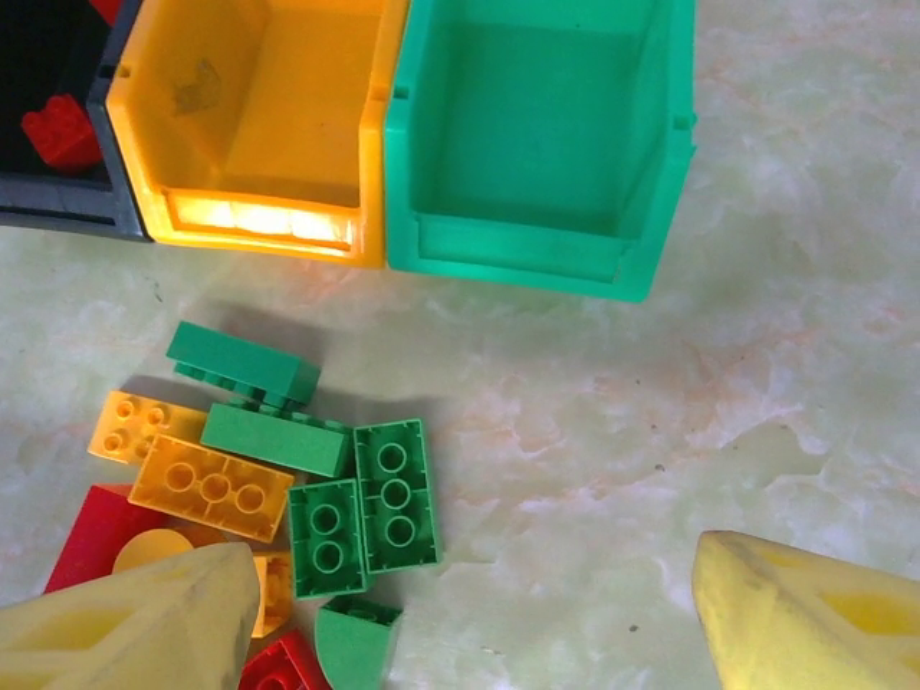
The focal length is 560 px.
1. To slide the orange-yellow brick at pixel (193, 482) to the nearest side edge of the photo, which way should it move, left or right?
Left.
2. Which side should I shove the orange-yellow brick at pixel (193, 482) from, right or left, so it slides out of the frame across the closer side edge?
Right.
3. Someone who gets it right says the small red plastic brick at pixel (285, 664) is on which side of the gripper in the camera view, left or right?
Left.
